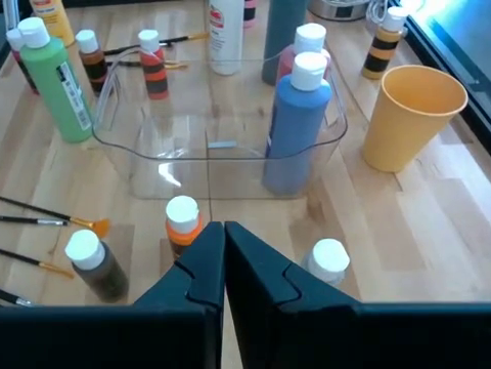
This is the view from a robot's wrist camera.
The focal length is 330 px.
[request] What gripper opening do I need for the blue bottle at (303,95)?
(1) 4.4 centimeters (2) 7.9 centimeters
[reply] 1
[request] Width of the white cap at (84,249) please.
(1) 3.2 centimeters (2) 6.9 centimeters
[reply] 1
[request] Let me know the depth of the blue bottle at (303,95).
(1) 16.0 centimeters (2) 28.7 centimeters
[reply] 2
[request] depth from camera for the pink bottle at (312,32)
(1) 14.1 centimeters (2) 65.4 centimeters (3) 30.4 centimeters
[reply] 3
